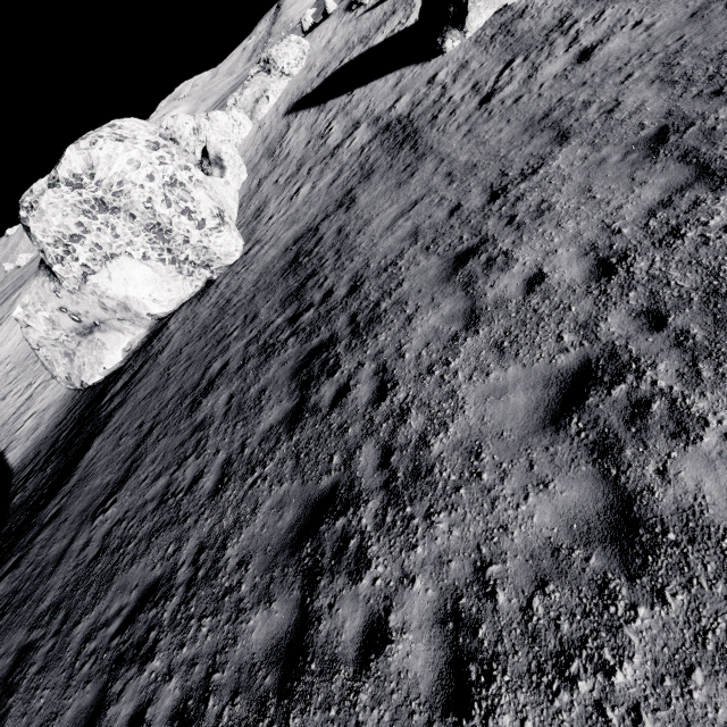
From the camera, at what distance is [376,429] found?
20.3 ft

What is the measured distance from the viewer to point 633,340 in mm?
4715

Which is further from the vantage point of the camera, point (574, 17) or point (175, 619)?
point (574, 17)

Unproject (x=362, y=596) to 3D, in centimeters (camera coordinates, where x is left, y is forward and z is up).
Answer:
(1, 454, -292)

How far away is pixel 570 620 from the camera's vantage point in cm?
336

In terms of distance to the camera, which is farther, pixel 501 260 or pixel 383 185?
pixel 383 185

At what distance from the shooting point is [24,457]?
2300 centimetres

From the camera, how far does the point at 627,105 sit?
8250 mm

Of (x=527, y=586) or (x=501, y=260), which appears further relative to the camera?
(x=501, y=260)

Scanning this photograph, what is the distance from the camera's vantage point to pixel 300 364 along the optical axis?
898 centimetres

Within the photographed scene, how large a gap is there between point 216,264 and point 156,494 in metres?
12.5

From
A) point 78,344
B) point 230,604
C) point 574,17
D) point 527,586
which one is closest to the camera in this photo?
point 527,586

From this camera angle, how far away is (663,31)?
372 inches

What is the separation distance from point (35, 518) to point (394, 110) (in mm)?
23008

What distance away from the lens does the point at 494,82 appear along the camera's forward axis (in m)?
13.7

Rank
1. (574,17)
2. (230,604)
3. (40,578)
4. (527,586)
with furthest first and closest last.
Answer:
1. (574,17)
2. (40,578)
3. (230,604)
4. (527,586)

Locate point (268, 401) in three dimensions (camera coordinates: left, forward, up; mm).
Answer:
(2277, 8727, -914)

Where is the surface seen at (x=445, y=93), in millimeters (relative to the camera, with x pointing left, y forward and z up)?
(-3561, 15719, 11666)

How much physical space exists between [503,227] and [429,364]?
373 cm

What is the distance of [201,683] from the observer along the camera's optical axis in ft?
16.5

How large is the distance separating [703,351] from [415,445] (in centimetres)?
368

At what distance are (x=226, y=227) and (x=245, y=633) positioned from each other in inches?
674

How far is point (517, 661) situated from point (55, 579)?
1135 cm
